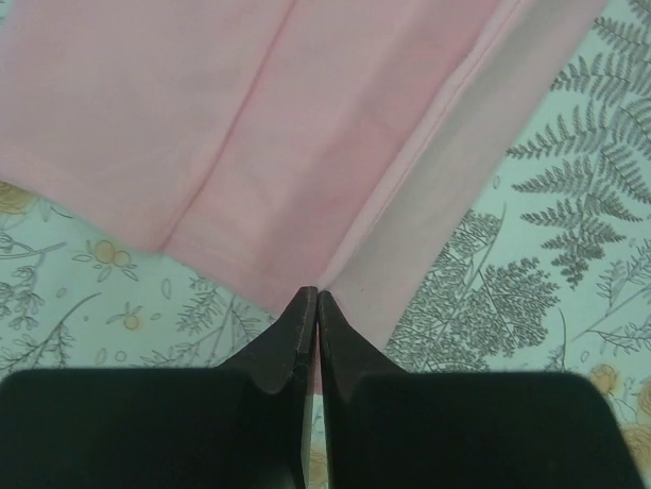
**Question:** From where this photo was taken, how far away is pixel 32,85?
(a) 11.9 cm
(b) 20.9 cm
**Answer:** (b)

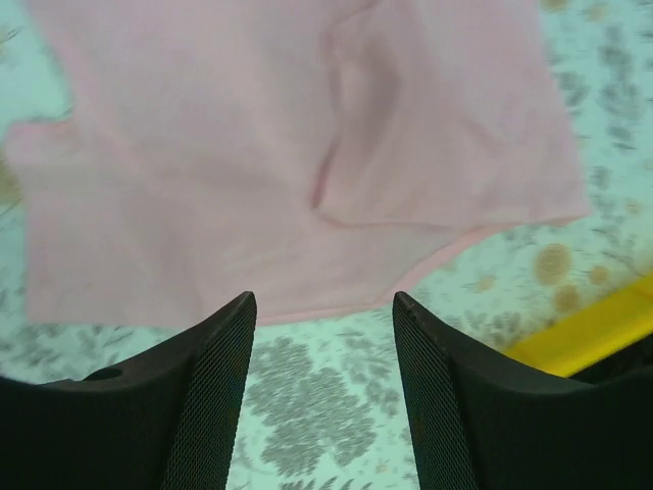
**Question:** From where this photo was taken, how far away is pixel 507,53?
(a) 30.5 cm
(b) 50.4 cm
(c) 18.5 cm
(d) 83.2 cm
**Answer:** (a)

